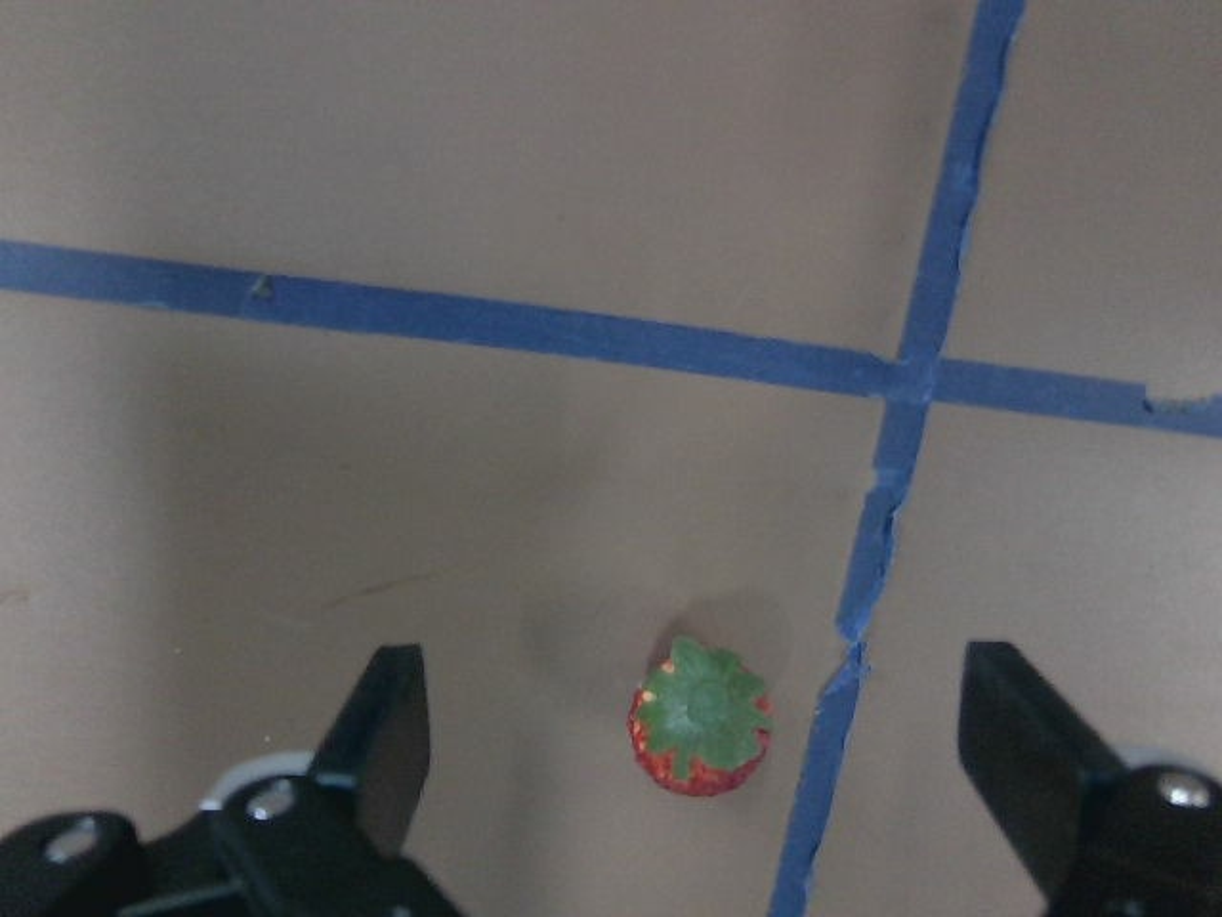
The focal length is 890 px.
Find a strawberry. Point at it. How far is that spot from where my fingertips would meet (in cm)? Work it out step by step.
Where the fingertips would meet: pixel (689, 672), depth ≈ 15.9 cm
Strawberry: pixel (697, 717), depth ≈ 18.3 cm
Forward = object depth - fingertip depth = 18.3 - 15.9 = 2.4 cm
Right of the fingertips ≈ 0.3 cm
Down from the fingertips ≈ 1.5 cm
Straight-line distance = √(forward² + right² + down²) = √(2.4² + 0.3² + 1.5²) = 2.8 cm
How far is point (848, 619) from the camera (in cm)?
20.8
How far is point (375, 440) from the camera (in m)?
0.188
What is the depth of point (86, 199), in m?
0.172
